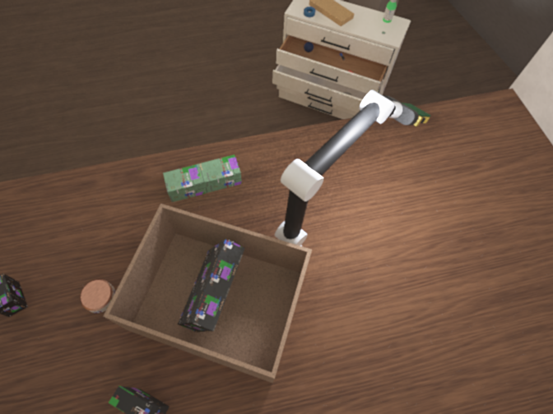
**please estimate depth for the can at (97, 296)**
about 0.999 m

**Which one is less deep in the scene, the box at (137, 402) or pixel (299, 268)?**
the box at (137, 402)

**distance camera pixel (506, 129)**
about 1.343 m

**The box at (137, 402) from the can at (97, 296), distance?**
about 0.333 m

**distance from camera to pixel (236, 232)?**
about 0.969 m

